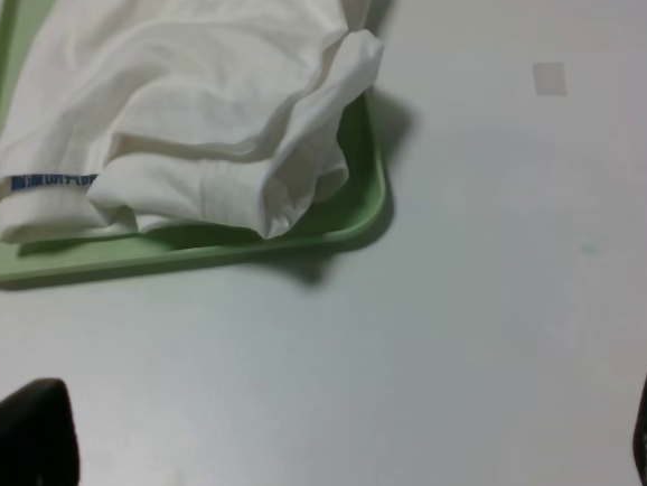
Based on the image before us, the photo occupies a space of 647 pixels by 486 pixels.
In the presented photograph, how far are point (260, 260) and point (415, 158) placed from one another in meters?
0.121

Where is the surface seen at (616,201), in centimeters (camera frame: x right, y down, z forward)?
(17.3, -2.5, 40.7)

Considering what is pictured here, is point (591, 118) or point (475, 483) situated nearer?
point (475, 483)

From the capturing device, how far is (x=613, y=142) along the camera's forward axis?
432 mm

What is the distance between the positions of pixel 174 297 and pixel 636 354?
258 millimetres

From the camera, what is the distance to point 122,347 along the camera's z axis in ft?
1.267

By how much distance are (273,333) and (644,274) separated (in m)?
0.212

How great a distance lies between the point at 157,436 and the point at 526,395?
0.194 meters

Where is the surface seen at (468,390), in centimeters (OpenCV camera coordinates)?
(7.7, 7.8, 36.1)

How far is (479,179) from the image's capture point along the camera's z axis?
42.8 cm

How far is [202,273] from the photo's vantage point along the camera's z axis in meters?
0.408

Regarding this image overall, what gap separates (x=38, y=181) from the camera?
0.373 meters

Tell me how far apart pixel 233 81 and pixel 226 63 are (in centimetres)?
1.4

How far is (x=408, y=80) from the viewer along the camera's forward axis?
1.566 ft

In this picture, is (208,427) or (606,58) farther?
(606,58)

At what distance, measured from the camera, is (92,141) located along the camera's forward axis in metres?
0.376

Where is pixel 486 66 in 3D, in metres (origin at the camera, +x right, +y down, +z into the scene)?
(0.114, -0.123, 0.478)

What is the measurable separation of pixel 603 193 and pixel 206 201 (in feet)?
0.780

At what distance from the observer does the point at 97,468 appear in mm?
351

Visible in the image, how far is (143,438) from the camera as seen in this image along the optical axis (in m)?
0.358

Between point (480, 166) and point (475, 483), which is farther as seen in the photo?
point (480, 166)
